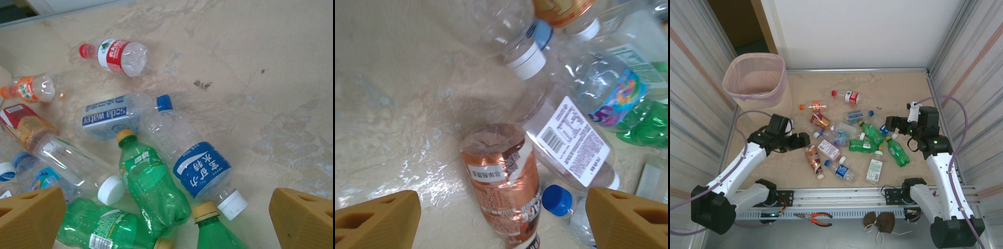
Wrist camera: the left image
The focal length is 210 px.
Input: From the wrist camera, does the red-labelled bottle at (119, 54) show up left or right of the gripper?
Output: Left
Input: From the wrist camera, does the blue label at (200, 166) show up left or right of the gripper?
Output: Right
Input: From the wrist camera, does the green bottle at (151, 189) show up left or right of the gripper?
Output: Left
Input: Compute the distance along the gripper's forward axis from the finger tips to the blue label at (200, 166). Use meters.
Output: 0.121 m
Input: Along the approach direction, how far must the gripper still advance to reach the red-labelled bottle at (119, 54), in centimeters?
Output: 29.8 cm
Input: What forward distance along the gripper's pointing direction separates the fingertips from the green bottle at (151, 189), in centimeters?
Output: 12.0 cm
